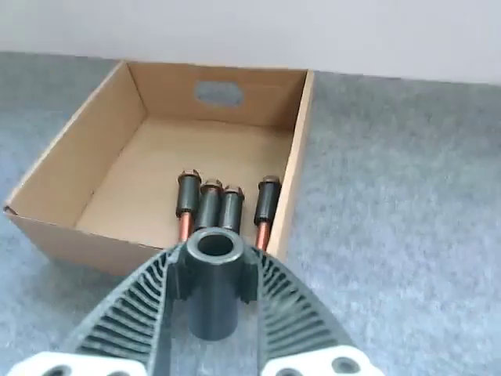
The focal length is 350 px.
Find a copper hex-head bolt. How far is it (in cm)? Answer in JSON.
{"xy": [189, 193], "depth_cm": 29.2}
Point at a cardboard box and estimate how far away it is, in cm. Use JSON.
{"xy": [95, 203], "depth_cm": 32.1}
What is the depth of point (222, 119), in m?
0.37
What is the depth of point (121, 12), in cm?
43.3
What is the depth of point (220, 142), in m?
0.35
